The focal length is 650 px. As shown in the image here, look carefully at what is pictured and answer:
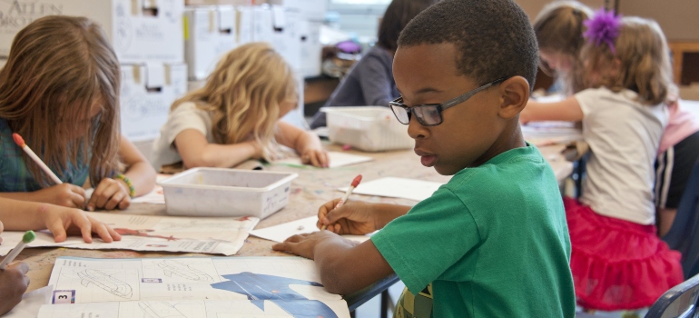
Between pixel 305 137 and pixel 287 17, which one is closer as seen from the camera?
pixel 305 137

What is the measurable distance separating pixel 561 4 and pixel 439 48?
5.88 feet

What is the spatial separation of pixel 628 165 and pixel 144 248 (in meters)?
1.59

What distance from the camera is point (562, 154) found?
1988 mm

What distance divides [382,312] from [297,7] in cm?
267

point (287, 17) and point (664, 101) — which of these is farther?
point (287, 17)

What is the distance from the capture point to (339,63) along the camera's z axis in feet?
14.3

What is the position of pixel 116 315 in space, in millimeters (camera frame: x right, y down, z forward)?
(-261, 175, 728)

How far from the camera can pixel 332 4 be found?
5.10 metres

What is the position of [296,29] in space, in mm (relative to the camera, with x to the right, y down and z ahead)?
(-321, -781, 3922)

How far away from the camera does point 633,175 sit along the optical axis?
6.68ft

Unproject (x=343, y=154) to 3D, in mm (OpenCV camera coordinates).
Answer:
(-18, -15, 1958)

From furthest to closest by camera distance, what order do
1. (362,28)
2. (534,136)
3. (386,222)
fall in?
(362,28)
(534,136)
(386,222)

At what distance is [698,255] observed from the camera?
4.59 ft

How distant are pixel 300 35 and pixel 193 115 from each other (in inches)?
92.9

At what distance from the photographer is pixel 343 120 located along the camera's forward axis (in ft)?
6.77

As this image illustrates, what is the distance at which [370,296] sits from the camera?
909 mm

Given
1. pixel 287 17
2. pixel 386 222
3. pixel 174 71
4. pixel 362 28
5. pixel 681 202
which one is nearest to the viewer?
pixel 386 222

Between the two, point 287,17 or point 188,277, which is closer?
point 188,277

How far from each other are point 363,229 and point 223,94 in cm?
89

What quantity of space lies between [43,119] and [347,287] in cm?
74

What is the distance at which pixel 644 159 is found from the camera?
2039 millimetres

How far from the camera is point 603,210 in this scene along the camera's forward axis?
203 cm
